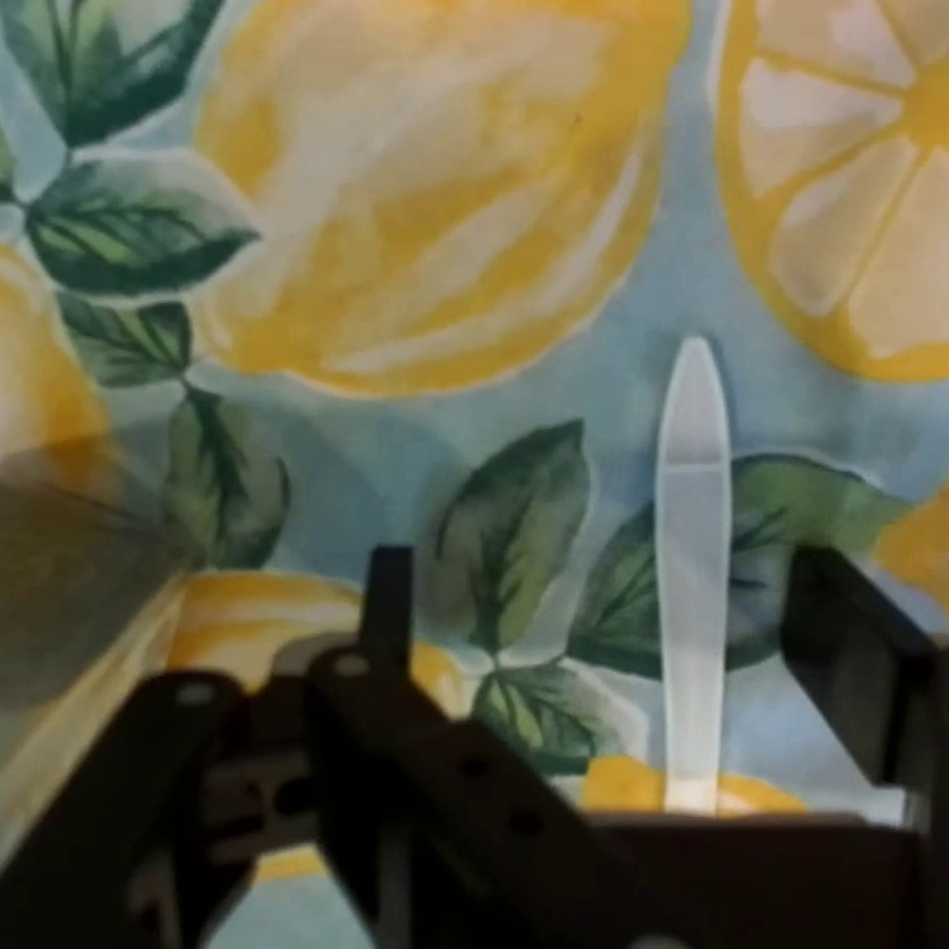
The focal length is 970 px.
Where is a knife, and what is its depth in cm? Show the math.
Position in the image: (696, 581)
Opposite edges: (657, 575), (729, 575)
Size in the image = 729 − 657 = 72 px
Physical size ≈ 1.2 cm
Depth = focal length × physical size ÷ size in the image = 970 × 1.2 ÷ 72 = 16.2 cm
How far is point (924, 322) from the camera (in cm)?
14.9
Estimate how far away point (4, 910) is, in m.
0.081
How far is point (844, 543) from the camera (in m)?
0.160
